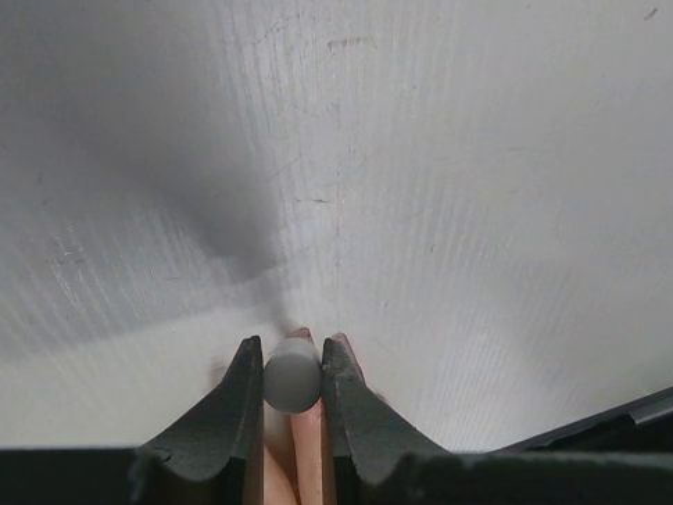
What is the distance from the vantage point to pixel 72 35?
3.93 inches

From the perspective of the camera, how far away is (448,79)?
13.7 cm

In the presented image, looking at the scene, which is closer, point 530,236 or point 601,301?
point 530,236

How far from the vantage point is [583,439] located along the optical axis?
0.362 meters

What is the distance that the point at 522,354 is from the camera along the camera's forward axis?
25.2cm

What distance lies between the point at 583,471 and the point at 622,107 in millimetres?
159

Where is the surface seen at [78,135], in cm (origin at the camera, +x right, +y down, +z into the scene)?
(-5.4, -2.5, 11.2)

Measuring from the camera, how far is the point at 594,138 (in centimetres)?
17.1

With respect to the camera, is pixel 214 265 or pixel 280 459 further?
pixel 280 459

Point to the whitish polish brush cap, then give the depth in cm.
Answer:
(290, 376), 12.5 cm

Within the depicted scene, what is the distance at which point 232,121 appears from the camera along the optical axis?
123 millimetres

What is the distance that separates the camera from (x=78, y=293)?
0.139m

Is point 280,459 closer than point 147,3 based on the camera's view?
No

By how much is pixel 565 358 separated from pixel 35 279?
23.9 cm

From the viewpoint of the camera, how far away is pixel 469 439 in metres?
0.302

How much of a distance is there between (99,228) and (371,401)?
7.8 centimetres

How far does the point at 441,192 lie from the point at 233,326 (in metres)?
0.076

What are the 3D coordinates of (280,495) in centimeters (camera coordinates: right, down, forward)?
(-2.2, 9.7, 21.1)

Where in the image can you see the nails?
[301,335]
